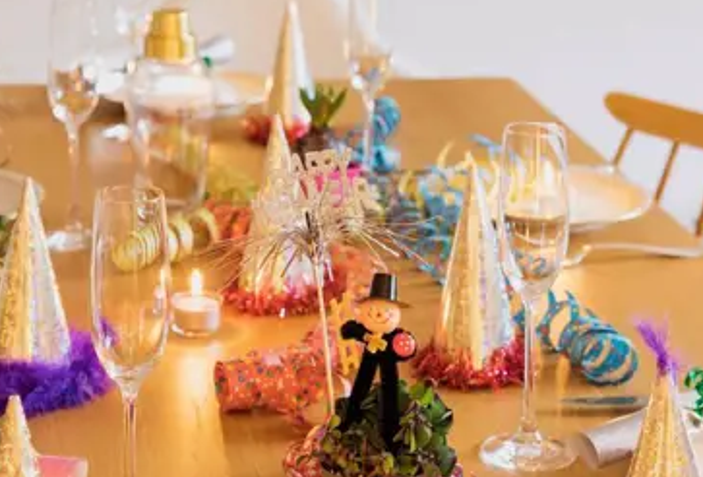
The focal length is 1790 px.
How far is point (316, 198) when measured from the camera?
4.42 feet

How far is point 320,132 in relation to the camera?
2213 mm

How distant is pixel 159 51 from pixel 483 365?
0.74 meters

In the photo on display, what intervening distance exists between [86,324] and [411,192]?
1.71ft

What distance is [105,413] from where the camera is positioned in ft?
5.06

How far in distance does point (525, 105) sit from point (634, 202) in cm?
63

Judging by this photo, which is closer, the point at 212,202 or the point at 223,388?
the point at 223,388

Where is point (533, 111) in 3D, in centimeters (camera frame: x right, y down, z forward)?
(28, -20, 278)

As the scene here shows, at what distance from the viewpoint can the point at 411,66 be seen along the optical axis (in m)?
3.39

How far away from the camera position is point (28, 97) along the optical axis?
2.81 meters

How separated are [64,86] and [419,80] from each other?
42.3 inches

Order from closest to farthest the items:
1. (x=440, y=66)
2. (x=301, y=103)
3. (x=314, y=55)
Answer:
(x=301, y=103)
(x=314, y=55)
(x=440, y=66)

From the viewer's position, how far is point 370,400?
1275mm

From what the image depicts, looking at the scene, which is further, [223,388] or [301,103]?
[301,103]

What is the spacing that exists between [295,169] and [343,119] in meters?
1.30

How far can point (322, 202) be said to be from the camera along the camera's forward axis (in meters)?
1.35

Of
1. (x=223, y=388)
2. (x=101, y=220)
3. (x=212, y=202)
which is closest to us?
(x=101, y=220)

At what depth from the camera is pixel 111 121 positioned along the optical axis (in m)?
2.62

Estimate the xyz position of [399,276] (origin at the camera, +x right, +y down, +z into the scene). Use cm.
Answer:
(5, 4, 197)

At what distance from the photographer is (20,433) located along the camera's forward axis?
42.0 inches

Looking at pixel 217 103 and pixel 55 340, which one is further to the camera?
pixel 217 103

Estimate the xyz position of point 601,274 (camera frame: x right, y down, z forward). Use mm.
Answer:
(274, 39, 1986)

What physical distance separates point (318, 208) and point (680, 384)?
44 centimetres
